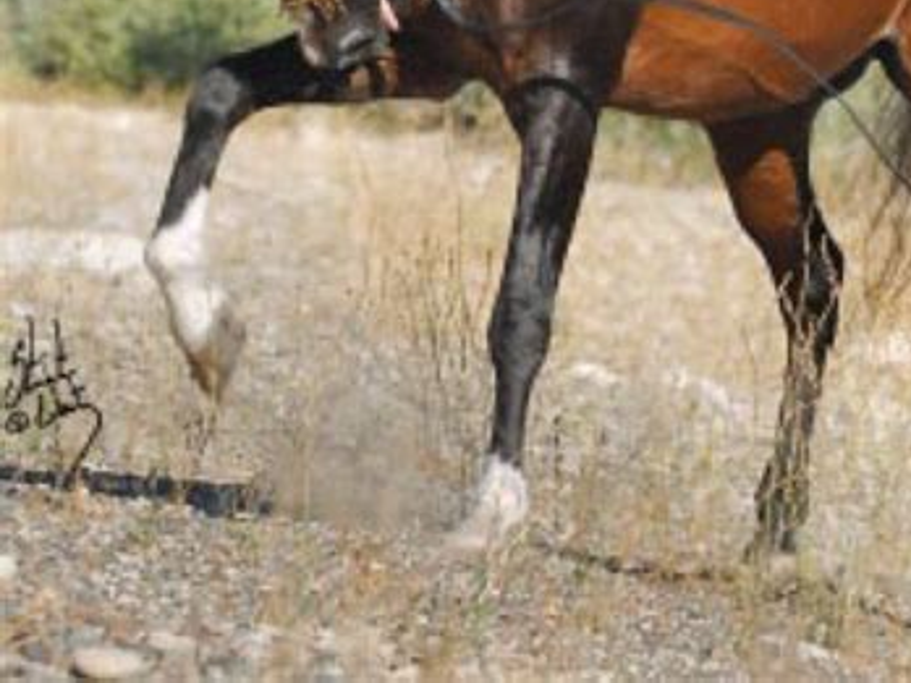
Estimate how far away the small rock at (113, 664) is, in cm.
1042.7
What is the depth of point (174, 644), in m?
10.891
